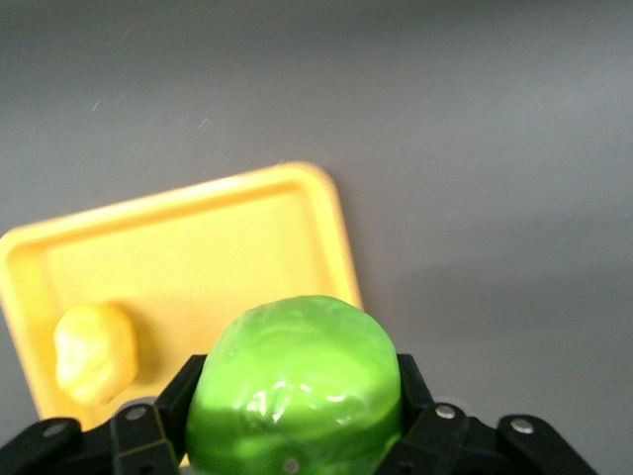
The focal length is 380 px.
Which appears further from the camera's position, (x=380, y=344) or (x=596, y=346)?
(x=596, y=346)

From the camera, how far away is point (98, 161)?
0.367m

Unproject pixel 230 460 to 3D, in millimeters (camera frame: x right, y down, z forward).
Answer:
(-25, 62, 107)

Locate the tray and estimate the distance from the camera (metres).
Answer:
(209, 248), 0.373 metres

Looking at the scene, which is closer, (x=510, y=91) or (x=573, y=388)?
(x=510, y=91)

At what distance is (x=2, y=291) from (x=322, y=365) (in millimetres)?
416

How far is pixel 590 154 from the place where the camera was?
349 mm

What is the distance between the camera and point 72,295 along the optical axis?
387mm

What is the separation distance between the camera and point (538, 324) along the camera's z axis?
0.372m

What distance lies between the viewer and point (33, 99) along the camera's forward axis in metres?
0.362

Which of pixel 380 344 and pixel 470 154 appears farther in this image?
pixel 470 154

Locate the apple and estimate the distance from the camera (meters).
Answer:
(298, 380), 0.107 meters

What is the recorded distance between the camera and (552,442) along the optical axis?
0.312 ft

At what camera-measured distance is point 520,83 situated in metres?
0.343

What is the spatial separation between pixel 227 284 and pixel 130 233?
0.109m

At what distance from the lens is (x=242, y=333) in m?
0.124

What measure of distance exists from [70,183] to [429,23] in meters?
0.370

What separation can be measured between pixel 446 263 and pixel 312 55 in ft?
0.756

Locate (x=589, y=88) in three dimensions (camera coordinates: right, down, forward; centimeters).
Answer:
(24.4, -13.6, 34.2)
